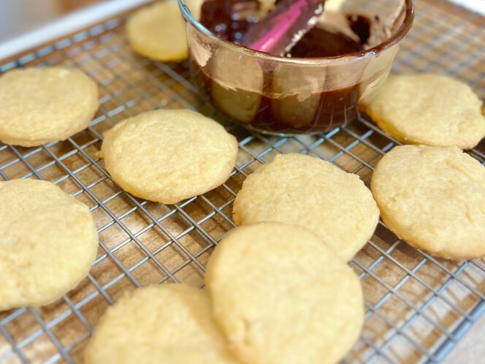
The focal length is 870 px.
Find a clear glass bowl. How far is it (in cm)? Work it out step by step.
Location: (283, 77)
Endpoints: (189, 39), (395, 52)
Apparent span = sqrt((395 - 189)^2 + (52 - 39)^2) = 206 px
Physical span: about 10.6 cm
Depth = focal length * physical span / apparent span = 870 * 10.6 / 206 = 44.8 cm
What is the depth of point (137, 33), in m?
0.518
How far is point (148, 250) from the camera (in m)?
0.406
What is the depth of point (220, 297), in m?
0.364
